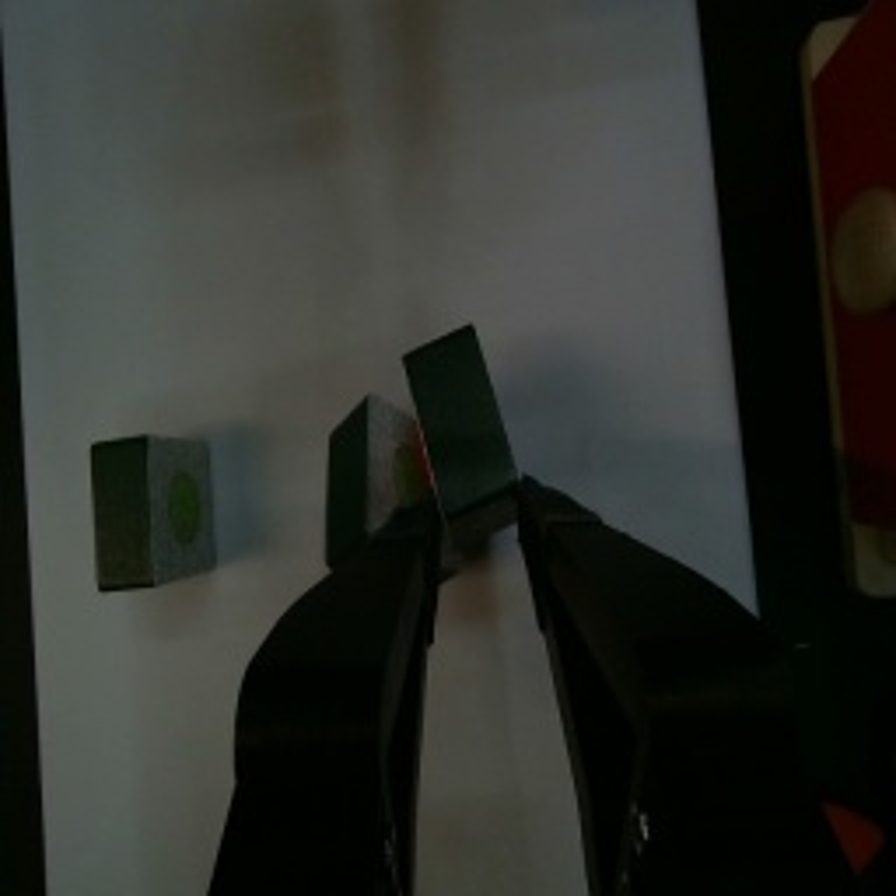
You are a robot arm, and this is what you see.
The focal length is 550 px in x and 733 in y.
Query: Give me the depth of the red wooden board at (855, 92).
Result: In camera coordinates, the red wooden board at (855, 92) has a depth of 15.7 cm.
